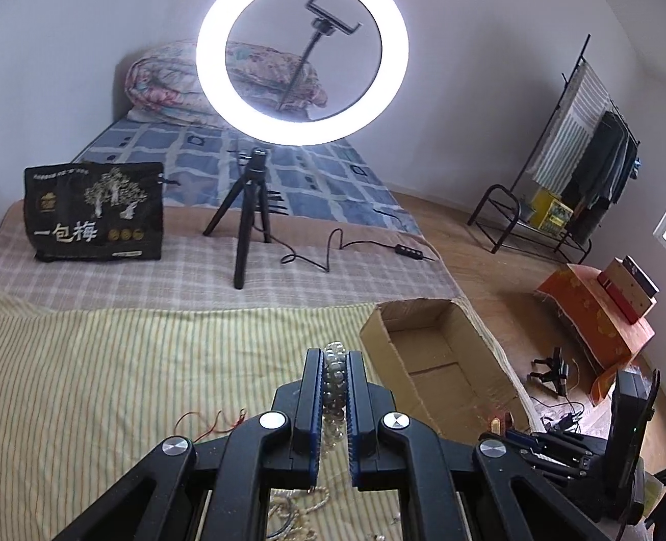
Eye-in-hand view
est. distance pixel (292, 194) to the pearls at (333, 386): 71.4 centimeters
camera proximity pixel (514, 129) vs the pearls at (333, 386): The pearls at (333, 386)
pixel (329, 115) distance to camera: 38.0 centimeters
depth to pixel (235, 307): 42.0 centimeters
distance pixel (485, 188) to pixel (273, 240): 208.3 centimeters
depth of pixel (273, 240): 57.1 centimeters
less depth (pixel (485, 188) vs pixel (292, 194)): Pixel (292, 194)
